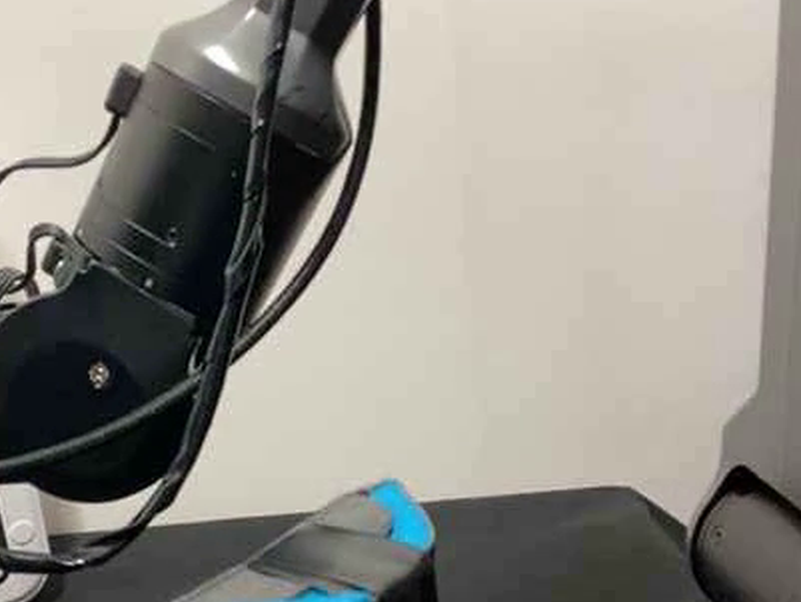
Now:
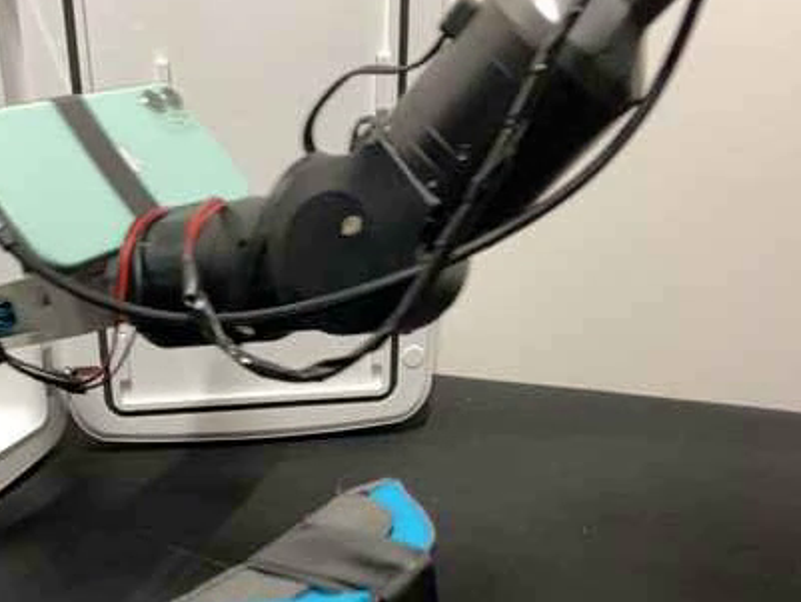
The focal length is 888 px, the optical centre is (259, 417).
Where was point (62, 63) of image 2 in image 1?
out of view
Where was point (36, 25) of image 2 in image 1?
out of view
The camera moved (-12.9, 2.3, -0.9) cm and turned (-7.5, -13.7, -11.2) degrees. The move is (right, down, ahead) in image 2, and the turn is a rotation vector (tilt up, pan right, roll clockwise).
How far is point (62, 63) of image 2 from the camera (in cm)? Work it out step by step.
Same point in image 1: out of view, so can't triangulate
Estimated depth ≈ 55.2 cm
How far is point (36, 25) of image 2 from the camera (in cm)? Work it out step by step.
Same point in image 1: out of view, so can't triangulate
Estimated depth ≈ 54.5 cm
